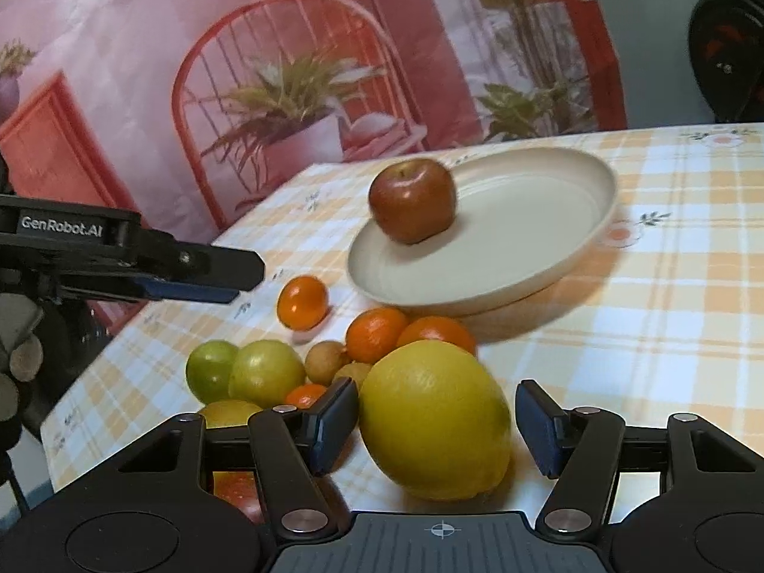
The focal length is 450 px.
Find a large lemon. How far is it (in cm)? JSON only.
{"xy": [435, 419], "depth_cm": 11.9}
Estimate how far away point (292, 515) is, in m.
0.057
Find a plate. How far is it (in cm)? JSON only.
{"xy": [533, 208], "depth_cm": 31.7}
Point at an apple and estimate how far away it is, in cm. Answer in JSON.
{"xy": [413, 199], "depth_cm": 31.0}
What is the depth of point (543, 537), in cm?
5.4
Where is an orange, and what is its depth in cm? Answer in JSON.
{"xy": [373, 335], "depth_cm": 23.1}
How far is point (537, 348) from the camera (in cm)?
21.7
